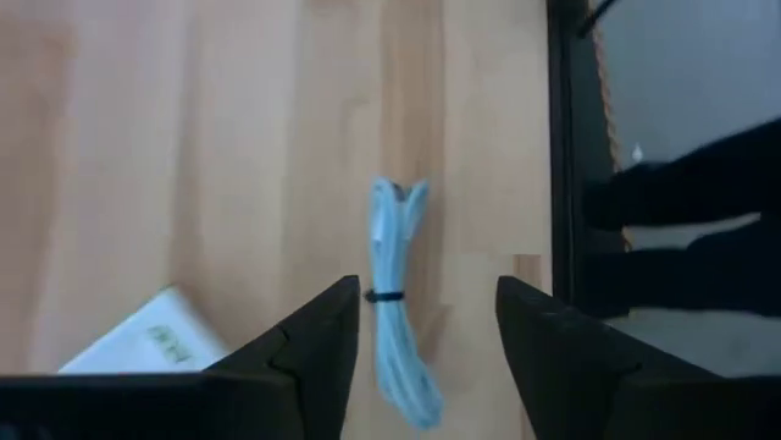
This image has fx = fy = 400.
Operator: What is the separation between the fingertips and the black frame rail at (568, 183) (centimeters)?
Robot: 14.4 centimeters
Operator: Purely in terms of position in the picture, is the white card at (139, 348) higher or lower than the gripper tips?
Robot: lower
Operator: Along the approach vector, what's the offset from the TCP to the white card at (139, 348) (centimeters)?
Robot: 2.6 centimeters
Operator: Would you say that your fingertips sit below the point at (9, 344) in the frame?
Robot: no
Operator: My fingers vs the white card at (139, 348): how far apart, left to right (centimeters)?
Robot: left 10.7 centimeters
